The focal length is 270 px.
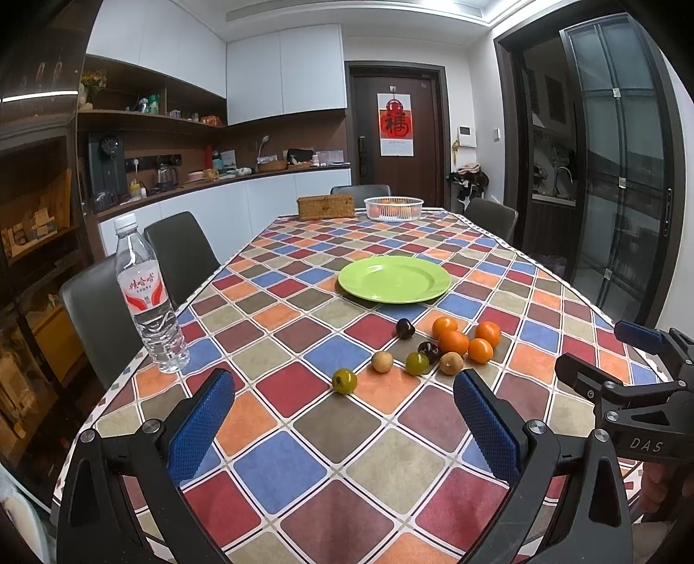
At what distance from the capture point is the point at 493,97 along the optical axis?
60.49 inches

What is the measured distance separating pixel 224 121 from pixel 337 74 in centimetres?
106.3

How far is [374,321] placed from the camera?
16.30 inches

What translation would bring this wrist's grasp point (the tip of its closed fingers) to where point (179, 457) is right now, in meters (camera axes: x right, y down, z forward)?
(-0.051, 0.016, -0.071)

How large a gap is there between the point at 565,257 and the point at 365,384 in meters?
2.777

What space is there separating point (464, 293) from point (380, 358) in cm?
26.6

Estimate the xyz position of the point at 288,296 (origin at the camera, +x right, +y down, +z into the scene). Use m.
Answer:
(-0.108, 0.003, 0.509)

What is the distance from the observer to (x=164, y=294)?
288mm

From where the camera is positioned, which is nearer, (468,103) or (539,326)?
(539,326)

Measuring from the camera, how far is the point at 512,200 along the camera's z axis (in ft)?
5.760

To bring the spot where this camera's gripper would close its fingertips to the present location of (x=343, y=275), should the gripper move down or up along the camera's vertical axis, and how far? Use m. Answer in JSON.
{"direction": "up", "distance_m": 0.073}

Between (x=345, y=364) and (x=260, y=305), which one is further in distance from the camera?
(x=260, y=305)

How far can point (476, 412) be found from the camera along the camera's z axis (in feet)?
0.278

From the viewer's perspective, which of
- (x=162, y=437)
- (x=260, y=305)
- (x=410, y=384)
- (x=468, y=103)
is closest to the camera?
(x=162, y=437)

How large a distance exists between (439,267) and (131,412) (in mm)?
601

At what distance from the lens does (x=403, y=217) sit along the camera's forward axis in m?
1.076

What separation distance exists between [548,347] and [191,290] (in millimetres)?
1241

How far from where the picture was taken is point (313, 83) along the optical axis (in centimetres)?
165.0

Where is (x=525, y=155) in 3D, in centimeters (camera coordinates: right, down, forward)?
(145.0, -111.0, 154.6)

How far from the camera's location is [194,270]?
109.5 centimetres

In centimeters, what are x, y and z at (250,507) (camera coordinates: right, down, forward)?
(-8.0, 18.1, 16.2)

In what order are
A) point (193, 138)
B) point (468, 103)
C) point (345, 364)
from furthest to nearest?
point (468, 103) > point (193, 138) > point (345, 364)

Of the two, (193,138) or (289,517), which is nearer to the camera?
(289,517)

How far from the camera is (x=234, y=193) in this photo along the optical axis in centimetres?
181.6

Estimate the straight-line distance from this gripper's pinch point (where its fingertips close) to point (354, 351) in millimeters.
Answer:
226

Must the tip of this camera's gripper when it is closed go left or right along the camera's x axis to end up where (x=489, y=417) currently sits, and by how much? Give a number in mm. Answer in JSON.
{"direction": "right", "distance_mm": 50}

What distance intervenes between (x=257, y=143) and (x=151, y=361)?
7.832 feet
